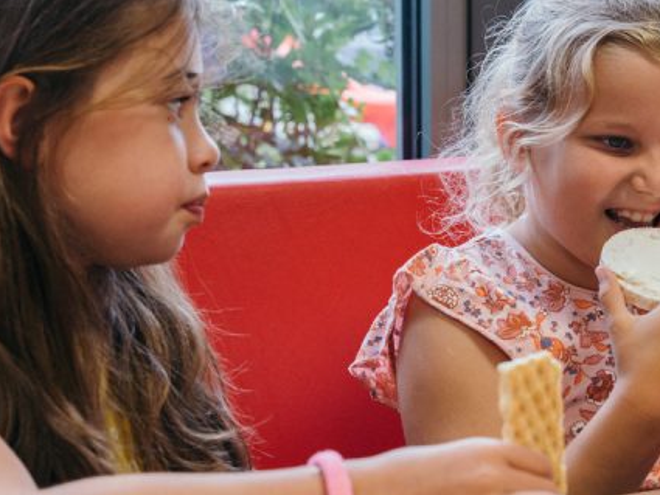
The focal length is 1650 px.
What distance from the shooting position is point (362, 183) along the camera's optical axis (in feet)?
6.16

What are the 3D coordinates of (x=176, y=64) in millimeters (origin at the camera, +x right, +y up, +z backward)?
(-121, 144, -1295)

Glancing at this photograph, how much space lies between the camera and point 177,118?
1298 mm

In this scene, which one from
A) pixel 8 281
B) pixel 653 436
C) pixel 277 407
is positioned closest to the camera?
pixel 8 281

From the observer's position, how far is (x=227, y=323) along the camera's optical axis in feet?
5.84

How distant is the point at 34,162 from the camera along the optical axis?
1272mm

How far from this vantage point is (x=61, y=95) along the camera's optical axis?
1.26 m

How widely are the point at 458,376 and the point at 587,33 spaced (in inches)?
15.3

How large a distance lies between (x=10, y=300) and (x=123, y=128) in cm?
16

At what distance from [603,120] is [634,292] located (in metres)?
0.23

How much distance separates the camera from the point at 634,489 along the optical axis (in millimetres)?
1558

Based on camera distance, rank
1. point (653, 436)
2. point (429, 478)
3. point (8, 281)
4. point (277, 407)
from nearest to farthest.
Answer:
point (429, 478)
point (8, 281)
point (653, 436)
point (277, 407)

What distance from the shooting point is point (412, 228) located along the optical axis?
75.5 inches

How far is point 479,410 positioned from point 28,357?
1.91 ft

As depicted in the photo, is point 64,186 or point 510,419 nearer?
point 510,419

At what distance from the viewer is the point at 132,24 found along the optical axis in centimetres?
129

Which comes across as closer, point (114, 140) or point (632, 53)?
point (114, 140)

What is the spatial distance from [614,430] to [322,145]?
3.45 feet

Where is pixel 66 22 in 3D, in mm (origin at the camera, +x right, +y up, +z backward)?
(-203, 173, -1269)

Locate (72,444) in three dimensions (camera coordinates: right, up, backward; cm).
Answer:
(-19, -15, -122)

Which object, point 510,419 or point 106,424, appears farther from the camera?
point 106,424

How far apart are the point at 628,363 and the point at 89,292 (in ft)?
1.64

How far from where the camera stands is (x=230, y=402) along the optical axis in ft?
5.82
